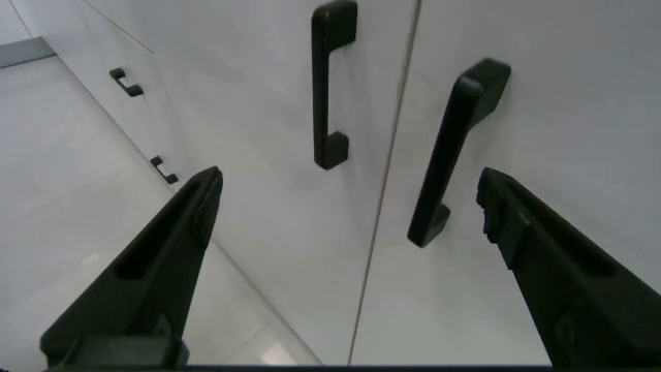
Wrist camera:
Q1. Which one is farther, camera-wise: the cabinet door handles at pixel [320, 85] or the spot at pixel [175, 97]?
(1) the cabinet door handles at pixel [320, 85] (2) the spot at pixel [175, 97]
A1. 2

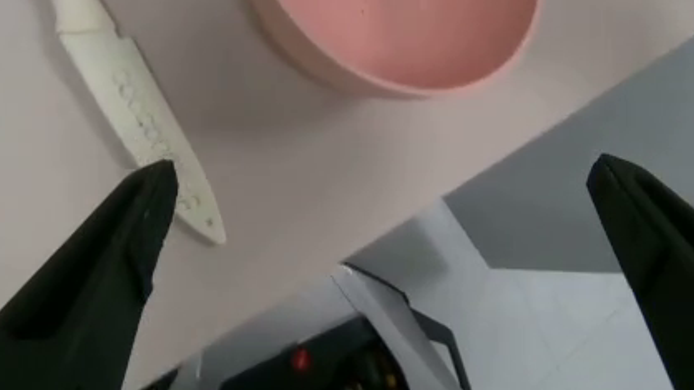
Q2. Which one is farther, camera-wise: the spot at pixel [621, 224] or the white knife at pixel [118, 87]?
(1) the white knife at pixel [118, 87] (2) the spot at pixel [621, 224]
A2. 1

